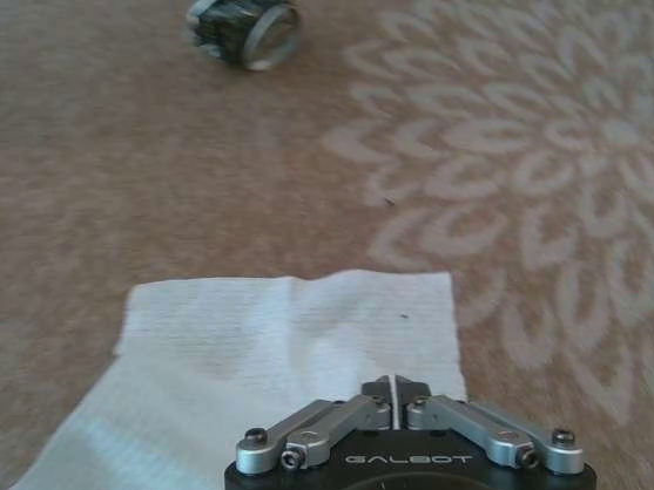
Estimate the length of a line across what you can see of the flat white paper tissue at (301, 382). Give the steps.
Real span ~ 20.7 cm
Edges: (56, 431), (457, 351)
Span in the image = sqrt((457 - 56)**2 + (431 - 351)**2) = 409 px
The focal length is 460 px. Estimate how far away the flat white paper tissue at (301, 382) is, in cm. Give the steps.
Distance from the camera = focal length * real span / span in the image = 460 * 20.7 / 409 = 23.3 cm
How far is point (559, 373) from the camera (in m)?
0.264
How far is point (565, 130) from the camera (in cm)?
35.9
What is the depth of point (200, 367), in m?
0.241
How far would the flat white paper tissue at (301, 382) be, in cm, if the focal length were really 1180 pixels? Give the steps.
Distance from the camera = focal length * real span / span in the image = 1180 * 20.7 / 409 = 59.7 cm
